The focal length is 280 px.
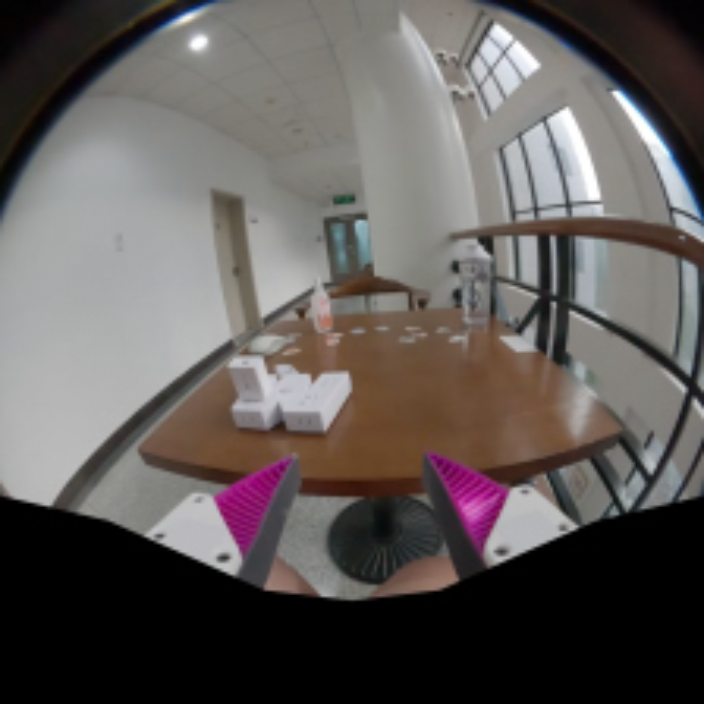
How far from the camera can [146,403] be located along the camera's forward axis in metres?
1.73

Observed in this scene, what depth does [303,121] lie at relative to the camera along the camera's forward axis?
9.523ft

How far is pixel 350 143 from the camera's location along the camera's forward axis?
4002mm

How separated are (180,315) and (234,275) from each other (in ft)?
4.77

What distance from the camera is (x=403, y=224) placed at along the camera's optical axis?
5.255 ft

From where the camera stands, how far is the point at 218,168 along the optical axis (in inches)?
105.62

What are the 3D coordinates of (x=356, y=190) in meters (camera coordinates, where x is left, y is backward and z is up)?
(-0.107, -6.247, 4.162)

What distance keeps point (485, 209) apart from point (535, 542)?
7437 mm

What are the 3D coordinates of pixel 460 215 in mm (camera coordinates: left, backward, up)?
(-692, -1514, 873)

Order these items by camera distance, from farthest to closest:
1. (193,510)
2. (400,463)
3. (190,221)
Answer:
(190,221) → (400,463) → (193,510)

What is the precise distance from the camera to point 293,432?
0.33 meters

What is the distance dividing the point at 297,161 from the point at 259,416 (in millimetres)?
5450

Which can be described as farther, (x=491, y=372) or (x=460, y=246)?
(x=460, y=246)

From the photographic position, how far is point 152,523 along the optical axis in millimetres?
798

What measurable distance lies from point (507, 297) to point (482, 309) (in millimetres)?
4539

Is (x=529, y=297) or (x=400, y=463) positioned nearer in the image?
(x=400, y=463)

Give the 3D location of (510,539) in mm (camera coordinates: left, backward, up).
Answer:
(-50, -59, -59)

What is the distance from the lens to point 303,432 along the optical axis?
32.8cm

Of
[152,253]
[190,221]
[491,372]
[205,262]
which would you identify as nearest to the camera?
[491,372]

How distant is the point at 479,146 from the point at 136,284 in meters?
7.54

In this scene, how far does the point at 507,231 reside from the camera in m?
0.78

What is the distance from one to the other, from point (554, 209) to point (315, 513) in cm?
578.8
